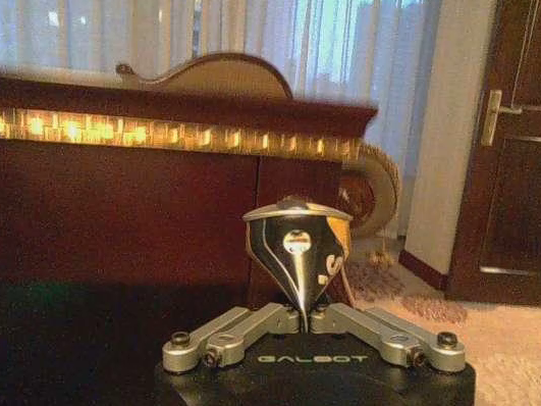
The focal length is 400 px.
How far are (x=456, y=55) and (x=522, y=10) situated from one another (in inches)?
13.98

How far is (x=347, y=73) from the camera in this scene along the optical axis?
264.0 cm

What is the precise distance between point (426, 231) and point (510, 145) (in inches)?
24.61

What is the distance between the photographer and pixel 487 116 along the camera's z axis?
68.16 inches

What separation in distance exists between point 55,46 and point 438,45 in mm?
2168

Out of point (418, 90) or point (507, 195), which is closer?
point (507, 195)

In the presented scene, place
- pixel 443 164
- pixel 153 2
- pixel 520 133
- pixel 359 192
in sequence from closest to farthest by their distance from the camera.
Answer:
pixel 359 192, pixel 520 133, pixel 443 164, pixel 153 2

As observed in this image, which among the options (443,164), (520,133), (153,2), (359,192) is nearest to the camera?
(359,192)

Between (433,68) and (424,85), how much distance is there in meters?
0.540

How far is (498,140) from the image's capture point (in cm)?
174.9

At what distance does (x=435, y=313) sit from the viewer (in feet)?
5.789

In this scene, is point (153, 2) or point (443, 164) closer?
point (443, 164)

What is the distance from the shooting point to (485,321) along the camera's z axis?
1.723 m

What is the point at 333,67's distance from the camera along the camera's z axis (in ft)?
8.611

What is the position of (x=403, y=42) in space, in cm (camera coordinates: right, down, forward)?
(89.1, -107.2, 263.4)

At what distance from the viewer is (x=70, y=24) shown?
2317 mm

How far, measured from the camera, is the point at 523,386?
128.9 cm

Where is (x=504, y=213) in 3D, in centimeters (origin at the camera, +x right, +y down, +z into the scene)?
(109.1, 5.0, 181.7)

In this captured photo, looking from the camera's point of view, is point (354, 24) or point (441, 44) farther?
point (354, 24)

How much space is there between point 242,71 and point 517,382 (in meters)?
1.657

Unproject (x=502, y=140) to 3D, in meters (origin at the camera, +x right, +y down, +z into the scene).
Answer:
(1.039, -0.280, 1.748)

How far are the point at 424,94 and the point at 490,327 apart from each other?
64.97 inches

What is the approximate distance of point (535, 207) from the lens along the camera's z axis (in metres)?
1.802
